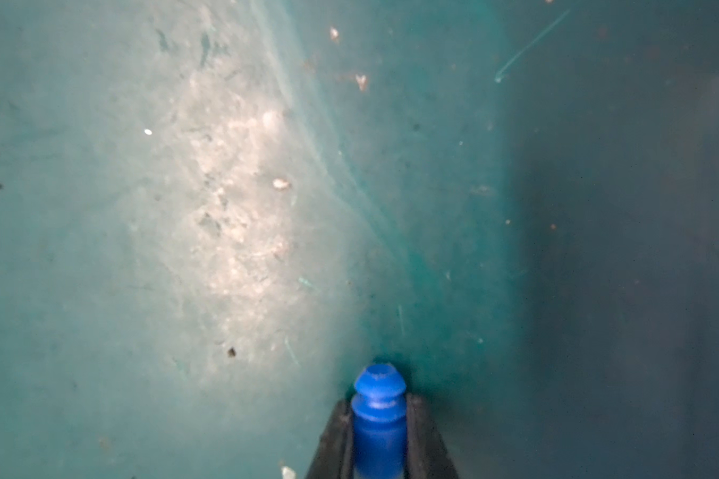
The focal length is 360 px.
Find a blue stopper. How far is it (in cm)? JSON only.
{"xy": [379, 401], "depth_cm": 8.5}
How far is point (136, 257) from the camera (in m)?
0.093
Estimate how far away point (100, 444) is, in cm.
9.9
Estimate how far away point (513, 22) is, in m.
0.084
